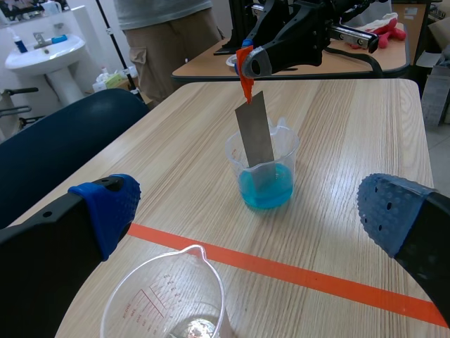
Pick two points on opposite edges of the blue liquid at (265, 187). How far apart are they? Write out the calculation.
True size ≈ 7.0 cm
Opposite edges: (241, 193), (293, 181)
Size in the image = sqrt((293 - 241)^2 + (193 - 181)^2) = 53 px
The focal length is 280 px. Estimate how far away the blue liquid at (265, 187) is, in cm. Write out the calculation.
Depth = focal length * true size / size in the image = 280 * 7.0 / 53 = 37.0 cm
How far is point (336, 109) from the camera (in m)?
0.550
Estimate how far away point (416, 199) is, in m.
0.080
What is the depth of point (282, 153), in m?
0.387
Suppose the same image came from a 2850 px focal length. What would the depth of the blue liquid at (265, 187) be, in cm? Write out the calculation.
Depth = focal length * true size / size in the image = 2850 * 7.0 / 53 = 376.4 cm
